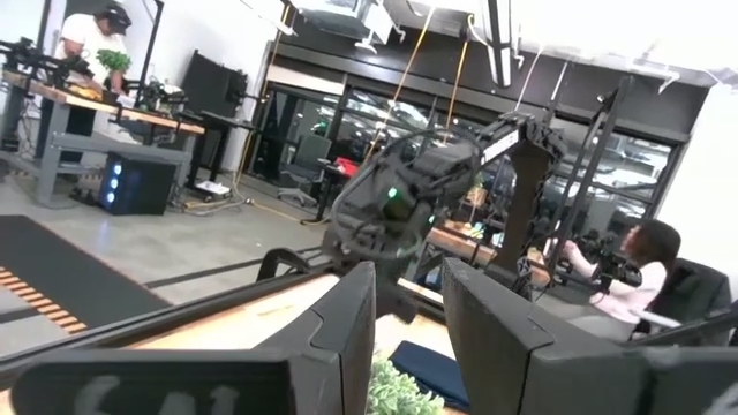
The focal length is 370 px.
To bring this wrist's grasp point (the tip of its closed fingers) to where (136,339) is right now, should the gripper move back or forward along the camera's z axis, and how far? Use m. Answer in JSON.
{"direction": "forward", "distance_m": 0.294}

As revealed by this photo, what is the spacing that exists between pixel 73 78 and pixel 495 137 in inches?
131.08

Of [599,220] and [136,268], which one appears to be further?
[599,220]

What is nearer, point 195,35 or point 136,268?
point 136,268

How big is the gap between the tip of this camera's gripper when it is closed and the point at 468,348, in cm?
3.0

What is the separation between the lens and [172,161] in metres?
3.121

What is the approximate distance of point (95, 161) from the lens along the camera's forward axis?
9.823 feet

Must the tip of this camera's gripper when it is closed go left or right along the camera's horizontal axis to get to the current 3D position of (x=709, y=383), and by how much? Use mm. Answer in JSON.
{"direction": "right", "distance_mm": 22}

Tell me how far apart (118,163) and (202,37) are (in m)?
1.870

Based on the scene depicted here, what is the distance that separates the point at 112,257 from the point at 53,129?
116.8 centimetres

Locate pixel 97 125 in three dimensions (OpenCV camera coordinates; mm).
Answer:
(-2205, -690, 2959)

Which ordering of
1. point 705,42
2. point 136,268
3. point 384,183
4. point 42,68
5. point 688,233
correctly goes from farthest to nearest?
point 688,233 > point 705,42 > point 42,68 > point 136,268 > point 384,183

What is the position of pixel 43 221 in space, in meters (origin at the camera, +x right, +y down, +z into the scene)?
(-2.083, 0.067, 2.334)

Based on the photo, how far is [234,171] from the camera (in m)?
4.573

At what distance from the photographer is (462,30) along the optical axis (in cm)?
430.9

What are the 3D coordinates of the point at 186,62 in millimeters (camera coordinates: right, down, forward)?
(-1951, -1552, 3875)

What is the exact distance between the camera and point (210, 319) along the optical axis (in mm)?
493

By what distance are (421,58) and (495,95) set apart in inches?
38.56

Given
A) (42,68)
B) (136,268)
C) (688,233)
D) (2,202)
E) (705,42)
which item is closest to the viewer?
(136,268)

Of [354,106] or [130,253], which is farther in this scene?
[354,106]

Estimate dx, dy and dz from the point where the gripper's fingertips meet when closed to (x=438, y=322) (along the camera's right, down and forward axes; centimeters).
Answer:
(12.3, 20.6, 64.6)

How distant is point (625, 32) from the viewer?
3.621m

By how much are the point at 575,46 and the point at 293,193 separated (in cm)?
369.9

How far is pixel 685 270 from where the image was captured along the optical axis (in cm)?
202.3

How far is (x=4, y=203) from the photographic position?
240.4cm

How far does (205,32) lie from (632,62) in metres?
4.622

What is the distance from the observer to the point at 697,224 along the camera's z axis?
3748 millimetres
